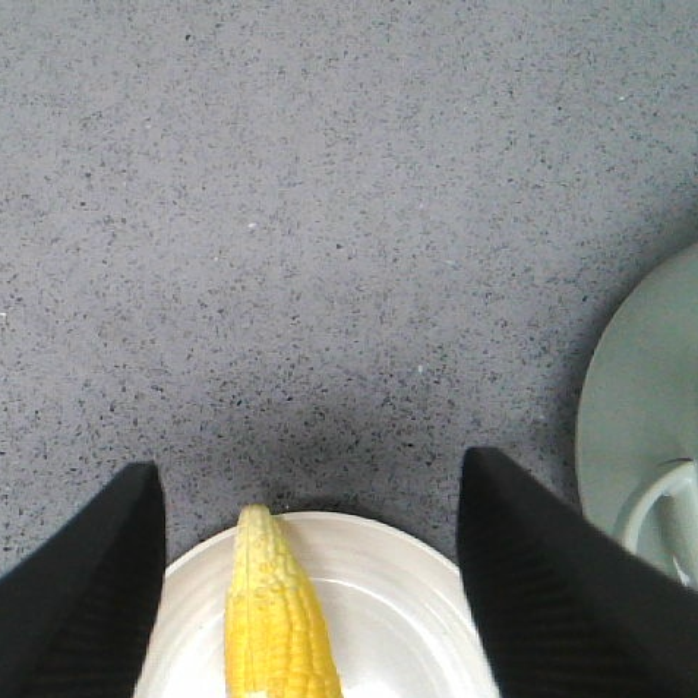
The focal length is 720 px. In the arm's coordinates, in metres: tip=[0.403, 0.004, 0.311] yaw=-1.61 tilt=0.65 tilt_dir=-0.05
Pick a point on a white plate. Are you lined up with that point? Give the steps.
White plate: at (401, 628)
Where the gripper would land if lowered vertically: (290, 513)
Gap right in the picture: about 0.051 m
Gap up in the picture: about -0.049 m
Picture right, in the arm's axes = (cos(yaw), sin(yaw)) = (cos(-1.61), sin(-1.61)) = (-0.039, -0.999)
Picture up, in the arm's axes = (-sin(yaw), cos(yaw)) = (0.999, -0.039)
Move = gap right * picture right + gap up * picture up = 0.051 * (-0.039, -0.999) + (-0.049) * (0.999, -0.039) = (-0.051, -0.049) m
New position = tip + move = (0.403, 0.004) + (-0.051, -0.049) = (0.352, -0.045) m
Distance to move = sqrt((-0.051)^2 + (-0.049)^2) = 0.071 m
Lined up (within 0.02 m)? 0.071 >= 0.02, so no
